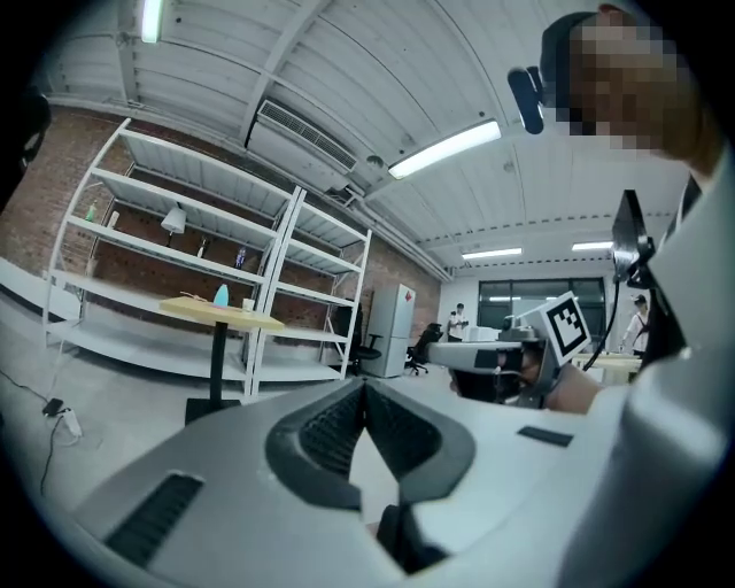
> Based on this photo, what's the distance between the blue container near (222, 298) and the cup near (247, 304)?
roughly 0.16 m
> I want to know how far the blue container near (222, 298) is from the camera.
roughly 0.83 m
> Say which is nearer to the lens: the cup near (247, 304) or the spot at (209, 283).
the cup near (247, 304)
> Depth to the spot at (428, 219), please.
roughly 3.04 m
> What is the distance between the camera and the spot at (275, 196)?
roughly 1.49 m
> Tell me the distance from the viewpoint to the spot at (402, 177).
roughly 1.75 m
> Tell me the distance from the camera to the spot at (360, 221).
roughly 2.88 m
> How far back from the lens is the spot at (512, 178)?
roughly 1.64 m
